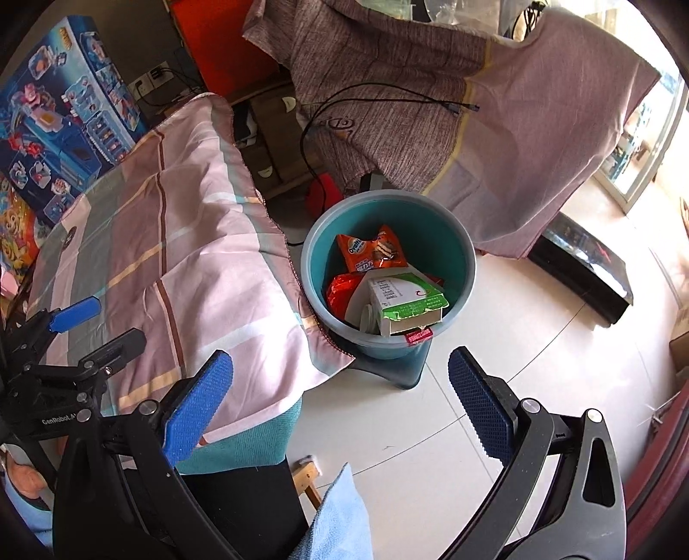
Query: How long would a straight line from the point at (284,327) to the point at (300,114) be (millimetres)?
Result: around 496 millimetres
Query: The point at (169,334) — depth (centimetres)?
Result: around 26.3 centimetres
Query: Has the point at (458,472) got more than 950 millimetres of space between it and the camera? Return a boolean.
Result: false
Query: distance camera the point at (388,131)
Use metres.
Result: around 0.393 metres
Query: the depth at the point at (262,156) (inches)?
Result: around 28.1 inches
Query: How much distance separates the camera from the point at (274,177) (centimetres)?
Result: around 78.9 centimetres
